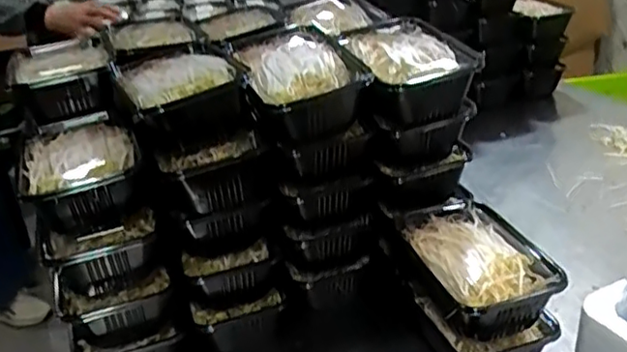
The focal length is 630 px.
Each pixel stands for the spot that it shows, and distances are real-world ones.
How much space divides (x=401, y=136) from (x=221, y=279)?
25.0cm

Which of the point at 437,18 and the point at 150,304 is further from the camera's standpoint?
the point at 437,18

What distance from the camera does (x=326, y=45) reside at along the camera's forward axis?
0.692m

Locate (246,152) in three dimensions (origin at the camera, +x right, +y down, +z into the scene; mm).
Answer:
(-66, -23, 619)

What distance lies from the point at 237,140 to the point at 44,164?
19.9 cm

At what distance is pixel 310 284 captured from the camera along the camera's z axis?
2.450ft

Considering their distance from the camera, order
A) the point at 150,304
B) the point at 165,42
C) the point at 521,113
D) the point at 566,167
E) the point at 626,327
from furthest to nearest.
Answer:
the point at 521,113 > the point at 566,167 > the point at 165,42 > the point at 150,304 > the point at 626,327

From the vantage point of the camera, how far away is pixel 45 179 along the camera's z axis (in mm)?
582

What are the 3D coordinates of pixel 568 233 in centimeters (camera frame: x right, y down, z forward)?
(36.6, 8.3, 90.0)

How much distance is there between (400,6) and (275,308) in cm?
63.1

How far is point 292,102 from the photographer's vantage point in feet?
2.010

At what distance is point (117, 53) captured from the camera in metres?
0.730

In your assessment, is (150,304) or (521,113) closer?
(150,304)

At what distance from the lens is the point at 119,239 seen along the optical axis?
621 millimetres

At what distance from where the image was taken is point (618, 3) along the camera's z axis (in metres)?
2.342

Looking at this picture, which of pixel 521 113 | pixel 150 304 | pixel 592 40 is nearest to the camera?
pixel 150 304

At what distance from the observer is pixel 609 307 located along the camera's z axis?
0.474m

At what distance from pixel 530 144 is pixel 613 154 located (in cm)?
13.9

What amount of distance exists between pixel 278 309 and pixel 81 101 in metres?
0.324

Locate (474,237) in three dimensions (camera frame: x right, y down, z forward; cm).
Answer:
(17.3, 6.6, 67.2)

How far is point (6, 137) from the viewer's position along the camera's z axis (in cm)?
229.5

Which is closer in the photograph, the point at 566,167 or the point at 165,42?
the point at 165,42

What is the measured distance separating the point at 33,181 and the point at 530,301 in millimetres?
489
